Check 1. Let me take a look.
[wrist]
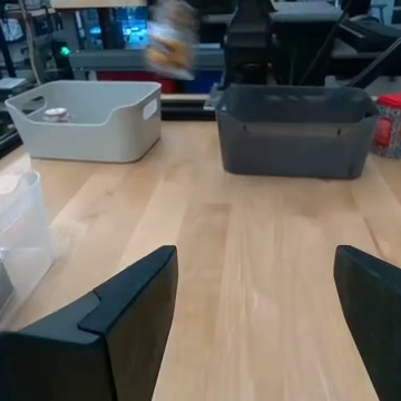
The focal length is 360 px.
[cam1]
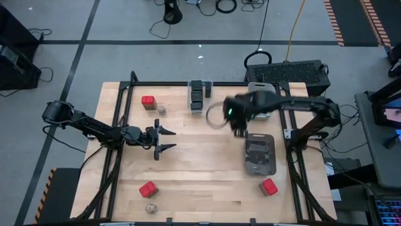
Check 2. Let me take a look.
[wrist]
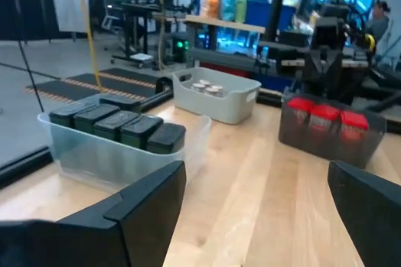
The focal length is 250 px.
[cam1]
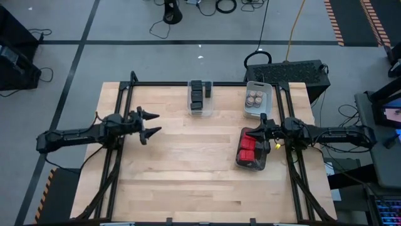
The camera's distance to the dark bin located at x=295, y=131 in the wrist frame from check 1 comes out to 421 mm.
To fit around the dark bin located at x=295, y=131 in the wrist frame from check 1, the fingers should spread 180 mm.
